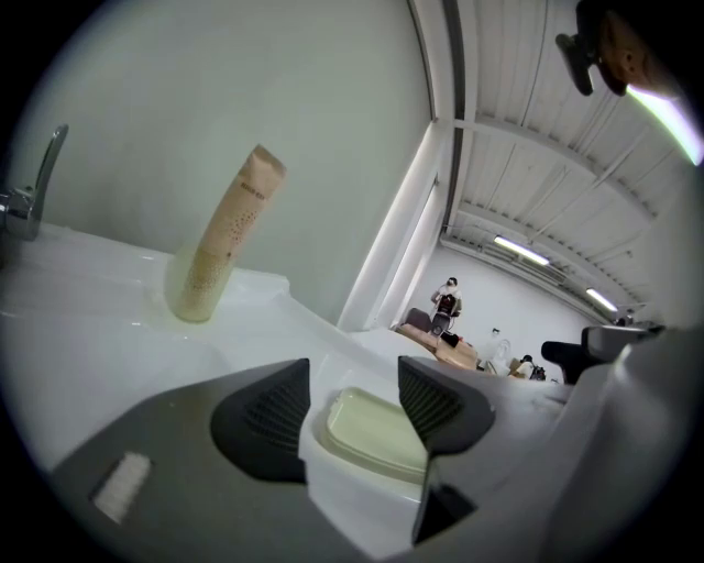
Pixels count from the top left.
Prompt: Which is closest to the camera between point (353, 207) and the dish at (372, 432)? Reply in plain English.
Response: The dish at (372, 432) is nearer.

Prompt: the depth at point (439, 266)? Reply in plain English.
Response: Its depth is about 12.5 ft.

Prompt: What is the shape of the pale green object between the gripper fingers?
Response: A rectangle with rounded corners.

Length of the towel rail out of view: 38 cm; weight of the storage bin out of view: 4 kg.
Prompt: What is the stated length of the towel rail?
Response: 38 cm.

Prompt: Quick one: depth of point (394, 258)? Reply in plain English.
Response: I'd estimate 3.7 ft.

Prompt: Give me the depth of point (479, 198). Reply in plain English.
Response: Looks like 7.2 ft.

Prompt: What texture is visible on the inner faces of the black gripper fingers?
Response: The inner faces of the black gripper fingers have a ridged texture.

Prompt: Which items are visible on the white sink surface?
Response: A faucet, a tube in a translucent cup, and a pale green dish.

